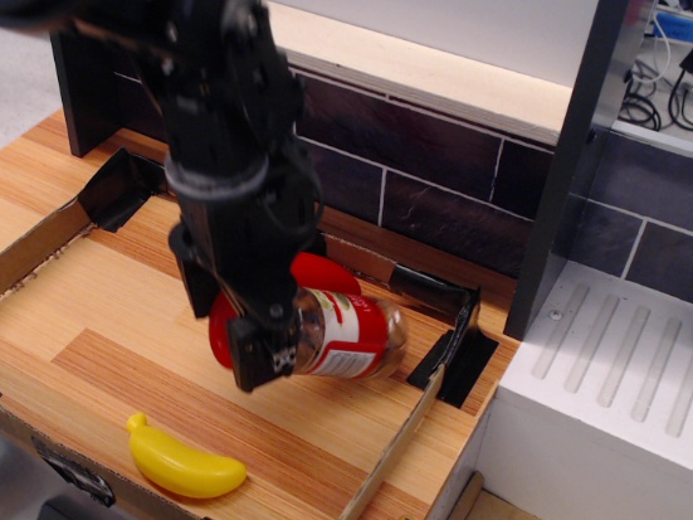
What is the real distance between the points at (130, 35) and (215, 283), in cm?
18.2
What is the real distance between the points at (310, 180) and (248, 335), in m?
0.067
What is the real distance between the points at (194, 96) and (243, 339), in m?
0.100
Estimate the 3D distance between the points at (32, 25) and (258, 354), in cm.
17.5
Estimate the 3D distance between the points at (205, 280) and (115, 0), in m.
0.188
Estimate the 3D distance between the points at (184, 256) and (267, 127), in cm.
9.9
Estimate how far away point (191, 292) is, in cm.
37.3
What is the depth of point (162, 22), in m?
0.209
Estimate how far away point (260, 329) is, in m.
0.311
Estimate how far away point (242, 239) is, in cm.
30.5
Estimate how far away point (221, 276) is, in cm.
31.4
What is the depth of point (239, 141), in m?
0.272
